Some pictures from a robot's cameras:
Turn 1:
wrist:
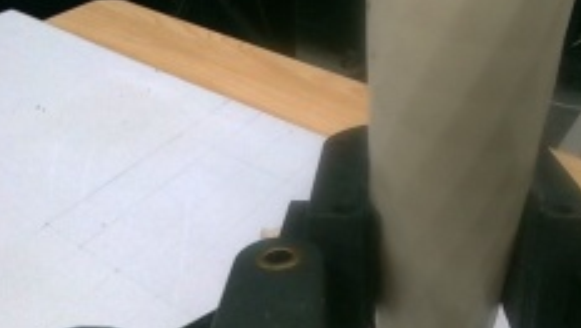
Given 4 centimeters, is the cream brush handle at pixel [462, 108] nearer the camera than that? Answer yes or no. no
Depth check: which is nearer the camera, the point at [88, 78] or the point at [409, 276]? the point at [409, 276]
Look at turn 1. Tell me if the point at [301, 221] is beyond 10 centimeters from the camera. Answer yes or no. no
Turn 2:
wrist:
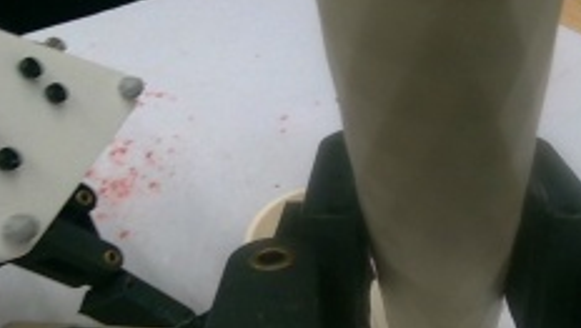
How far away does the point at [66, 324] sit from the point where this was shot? around 23 centimeters
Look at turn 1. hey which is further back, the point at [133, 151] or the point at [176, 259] the point at [133, 151]
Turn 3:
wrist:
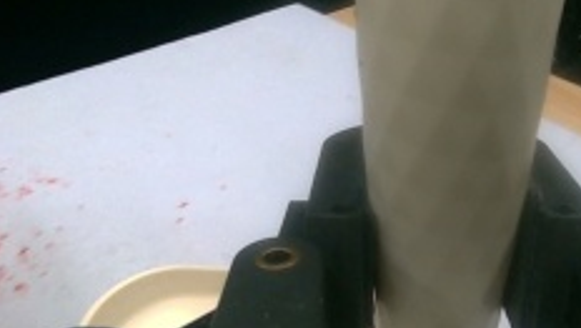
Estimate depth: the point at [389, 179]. around 7 centimeters
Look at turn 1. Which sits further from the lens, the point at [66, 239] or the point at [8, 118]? the point at [8, 118]
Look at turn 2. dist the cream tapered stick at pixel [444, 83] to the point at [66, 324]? around 22 centimeters
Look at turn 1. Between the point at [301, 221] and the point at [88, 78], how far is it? around 41 centimeters
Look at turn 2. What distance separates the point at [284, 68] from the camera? around 37 centimeters
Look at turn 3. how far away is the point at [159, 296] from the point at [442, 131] around 21 centimeters
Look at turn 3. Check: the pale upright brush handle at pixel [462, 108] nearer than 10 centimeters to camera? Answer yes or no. yes
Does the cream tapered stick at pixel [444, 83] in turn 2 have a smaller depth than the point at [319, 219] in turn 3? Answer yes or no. yes
